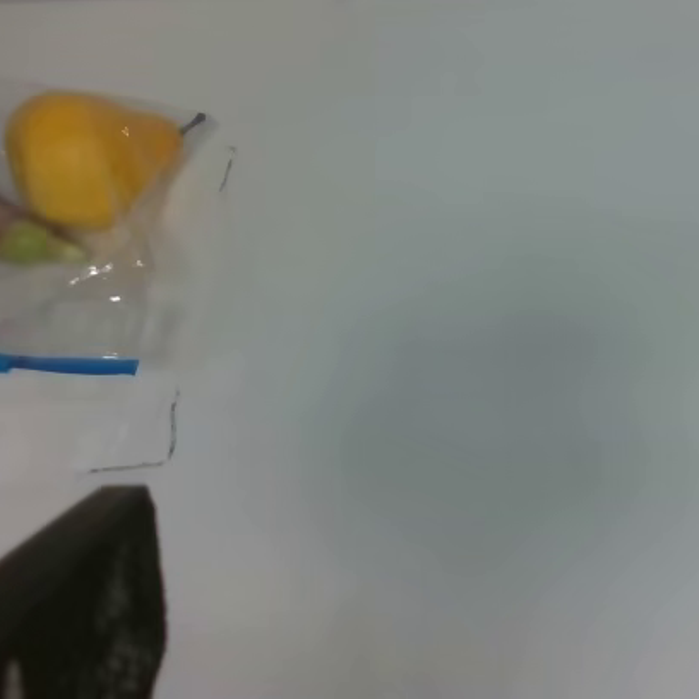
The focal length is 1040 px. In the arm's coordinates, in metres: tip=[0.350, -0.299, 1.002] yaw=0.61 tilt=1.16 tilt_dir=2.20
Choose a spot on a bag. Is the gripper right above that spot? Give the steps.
Bag: pixel (91, 290)
Where the gripper would land: below the picture
Offset right in the picture ≈ -0.190 m
Offset up in the picture ≈ 0.292 m
Picture right, in the arm's axes = (cos(yaw), sin(yaw)) = (cos(0.61), sin(0.61)) = (0.820, 0.573)
Picture up, in the arm's axes = (-sin(yaw), cos(yaw)) = (-0.573, 0.820)
Move = offset right × picture right + offset up × picture up = -0.190 × (0.820, 0.573) + 0.292 × (-0.573, 0.820) = (-0.323, 0.131) m
Goal = tip + move = (0.350, -0.299) + (-0.323, 0.131) = (0.027, -0.168) m
Distance to move = √((-0.323)² + 0.131²) = 0.349 m
Lined up (within 0.02 m)? 0.349 ≥ 0.02, so no
